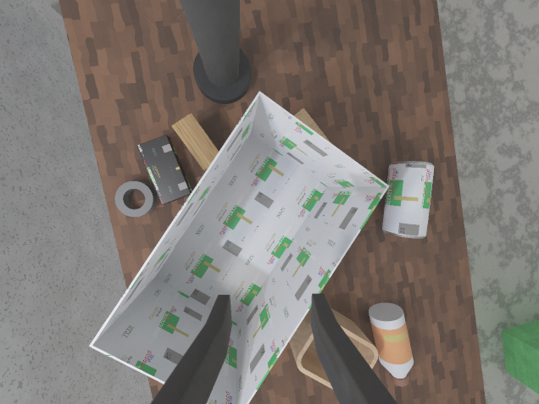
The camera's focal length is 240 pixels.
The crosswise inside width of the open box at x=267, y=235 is 159 mm.
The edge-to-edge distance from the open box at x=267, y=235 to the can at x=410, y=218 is 96 mm.
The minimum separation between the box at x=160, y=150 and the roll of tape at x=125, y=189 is 7 mm.
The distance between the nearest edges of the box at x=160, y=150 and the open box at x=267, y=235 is 21 mm.
